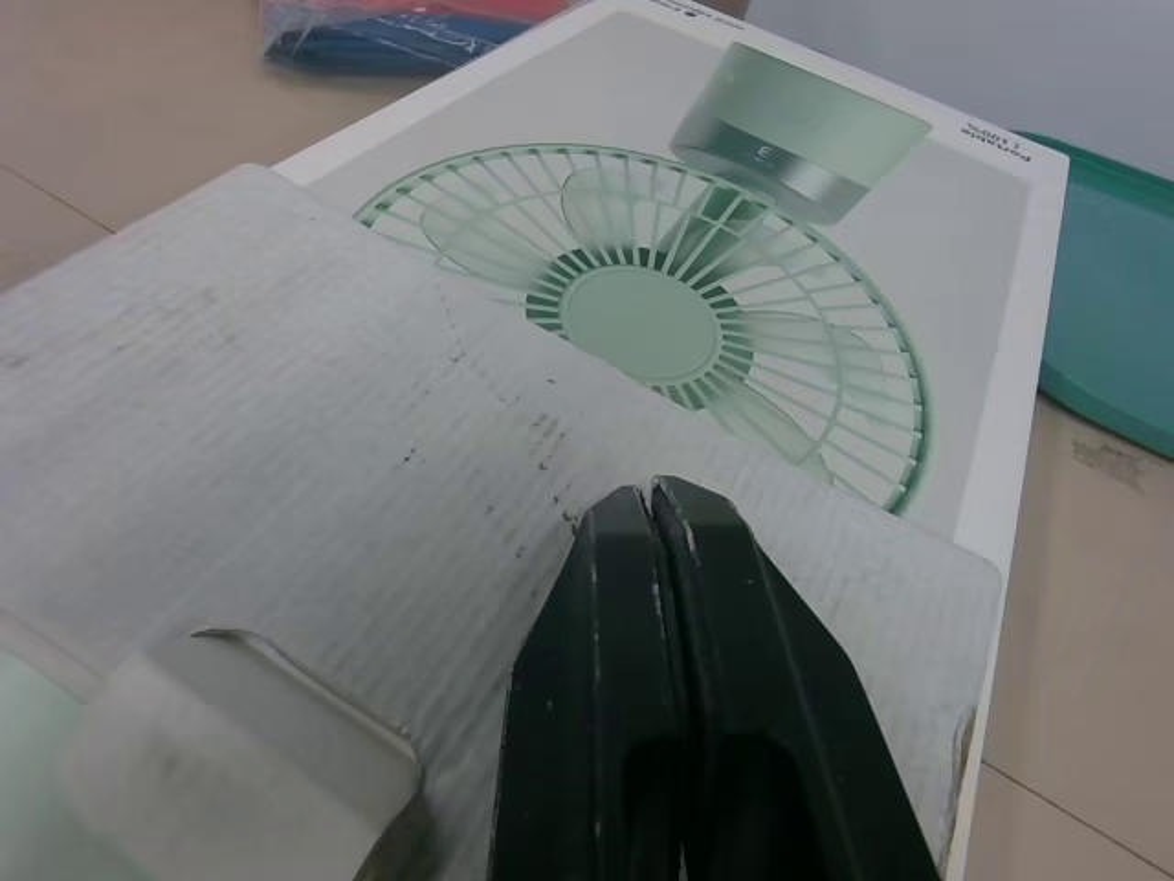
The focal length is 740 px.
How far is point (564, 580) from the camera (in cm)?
8.2
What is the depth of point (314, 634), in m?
0.09
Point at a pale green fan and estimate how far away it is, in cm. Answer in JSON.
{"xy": [642, 257], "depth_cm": 14.6}
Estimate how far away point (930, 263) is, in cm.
16.3
